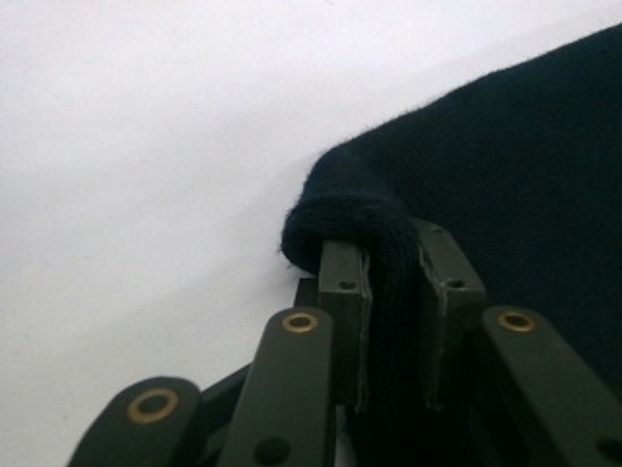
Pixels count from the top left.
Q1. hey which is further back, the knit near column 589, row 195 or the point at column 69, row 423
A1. the knit near column 589, row 195

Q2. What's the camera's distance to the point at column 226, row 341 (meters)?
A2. 0.104 meters

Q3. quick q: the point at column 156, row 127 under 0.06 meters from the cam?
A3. no

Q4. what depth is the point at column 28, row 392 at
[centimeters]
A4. 9.7 centimeters

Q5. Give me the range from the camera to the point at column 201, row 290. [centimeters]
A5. 11.0 centimeters

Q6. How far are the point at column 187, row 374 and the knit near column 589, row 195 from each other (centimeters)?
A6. 11.8 centimeters

